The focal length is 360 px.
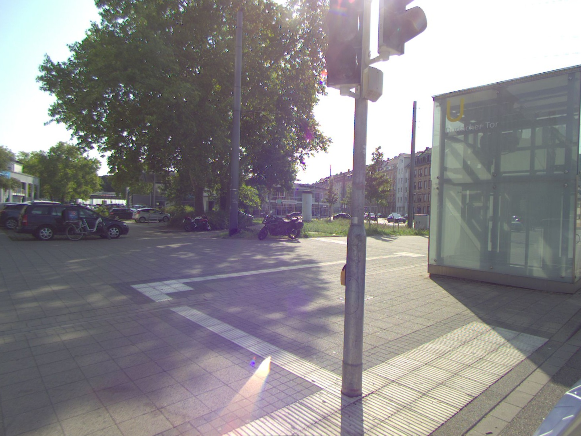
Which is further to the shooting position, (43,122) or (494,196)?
(43,122)

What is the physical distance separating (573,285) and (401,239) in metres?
11.7

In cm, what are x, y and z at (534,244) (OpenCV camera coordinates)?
(486, 51, 723)

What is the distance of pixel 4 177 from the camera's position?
5682 cm

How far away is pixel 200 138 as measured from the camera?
18.9 meters

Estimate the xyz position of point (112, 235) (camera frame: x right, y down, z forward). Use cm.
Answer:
(-809, 75, 1627)

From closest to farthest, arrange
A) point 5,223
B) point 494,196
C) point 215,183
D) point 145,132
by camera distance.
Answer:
point 494,196, point 145,132, point 5,223, point 215,183

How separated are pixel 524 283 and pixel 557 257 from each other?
0.77 metres

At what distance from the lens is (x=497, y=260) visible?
7.73 meters

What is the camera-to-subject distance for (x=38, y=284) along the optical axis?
6527 mm

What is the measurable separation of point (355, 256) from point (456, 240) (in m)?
3.82

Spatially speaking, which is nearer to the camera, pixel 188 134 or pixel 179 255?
pixel 179 255

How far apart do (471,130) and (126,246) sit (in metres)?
10.6

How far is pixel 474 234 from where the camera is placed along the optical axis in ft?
28.0

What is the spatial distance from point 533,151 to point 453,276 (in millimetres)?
3030

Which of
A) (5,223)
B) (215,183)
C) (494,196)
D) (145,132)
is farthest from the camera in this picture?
(215,183)

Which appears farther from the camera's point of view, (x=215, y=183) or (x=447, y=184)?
(x=215, y=183)

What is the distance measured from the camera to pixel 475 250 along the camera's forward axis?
26.3 feet

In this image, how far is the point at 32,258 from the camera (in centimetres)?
912

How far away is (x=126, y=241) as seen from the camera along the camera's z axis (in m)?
13.9

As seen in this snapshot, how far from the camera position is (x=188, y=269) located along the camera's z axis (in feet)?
27.6

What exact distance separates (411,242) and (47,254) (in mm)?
14299

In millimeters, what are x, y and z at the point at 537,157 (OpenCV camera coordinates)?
(4888, -1156, 7175)
